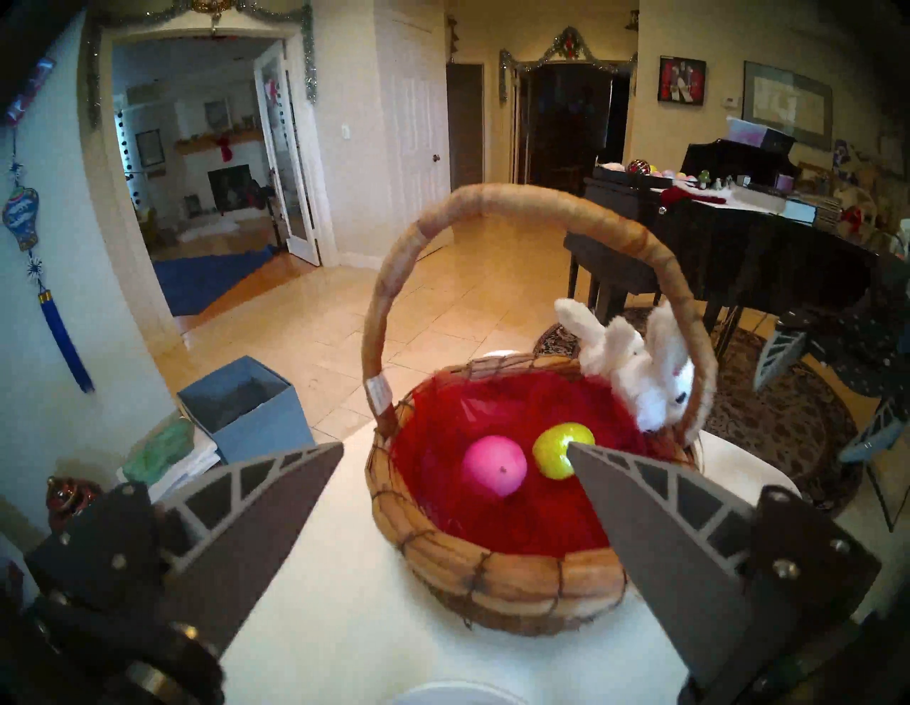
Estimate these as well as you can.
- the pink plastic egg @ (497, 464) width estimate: 1.5 in
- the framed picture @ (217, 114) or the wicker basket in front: the wicker basket
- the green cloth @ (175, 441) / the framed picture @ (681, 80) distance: 133.8 in
